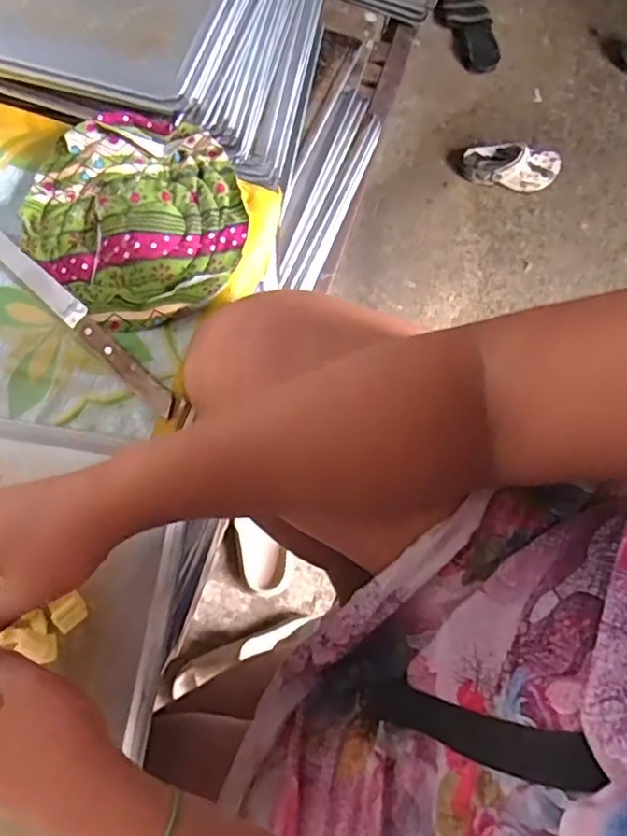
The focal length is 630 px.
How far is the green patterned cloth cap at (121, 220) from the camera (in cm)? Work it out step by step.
Edge pixels: (21, 220), (248, 220)
True size ≈ 18.7 cm
Size in the image = 248 − 21 = 227 px
Depth = focal length × true size ÷ size in the image = 630 × 18.7 ÷ 227 = 51.9 cm
